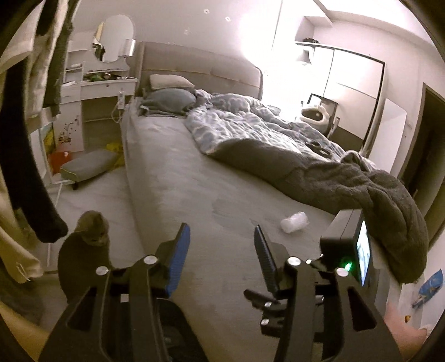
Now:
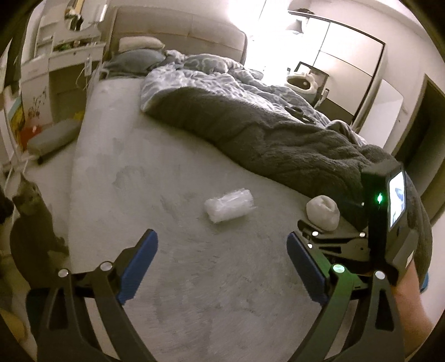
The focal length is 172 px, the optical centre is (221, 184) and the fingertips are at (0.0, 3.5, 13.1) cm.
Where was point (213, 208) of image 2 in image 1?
[287, 224]
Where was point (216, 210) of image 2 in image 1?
[288, 225]
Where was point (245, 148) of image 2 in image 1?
[293, 185]
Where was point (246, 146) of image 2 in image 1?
[294, 184]
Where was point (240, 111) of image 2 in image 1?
[288, 159]
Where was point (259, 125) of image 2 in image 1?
[301, 168]
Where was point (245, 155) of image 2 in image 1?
[294, 190]
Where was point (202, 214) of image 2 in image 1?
[278, 229]
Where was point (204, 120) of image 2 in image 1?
[263, 165]
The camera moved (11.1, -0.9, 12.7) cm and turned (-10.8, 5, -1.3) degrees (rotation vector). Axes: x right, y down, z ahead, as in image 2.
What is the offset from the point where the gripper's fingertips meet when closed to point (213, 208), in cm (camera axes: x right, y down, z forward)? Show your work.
Same point in image 1: (287, 224)
Lens distortion: too large to triangulate
Depth ≈ 20.5 cm
Right of the camera = (x − centre x) × depth / focal length = (213 − 221) × 20.5 / 172 = -1.0 cm
Down from the camera = (y − centre y) × depth / focal length = (208 − 184) × 20.5 / 172 = 2.9 cm
Offset = (right, down, depth) − fingertips = (-1.0, 2.9, 20.5) − (0.0, 3.5, 13.1) = (-1.0, -0.6, 7.4) cm
If I closed now, would that point be between the fingertips? no
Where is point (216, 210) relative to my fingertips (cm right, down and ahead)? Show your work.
Same point in image 1: (288, 225)
Lens distortion: too large to triangulate
Depth ≈ 20.2 cm
Right of the camera = (x − centre x) × depth / focal length = (216 − 221) × 20.2 / 172 = -0.6 cm
Down from the camera = (y − centre y) × depth / focal length = (210 − 184) × 20.2 / 172 = 3.1 cm
Offset = (right, down, depth) − fingertips = (-0.6, 3.1, 20.2) − (0.0, 3.5, 13.1) = (-0.6, -0.4, 7.1) cm
If I closed now, would that point be between the fingertips? no
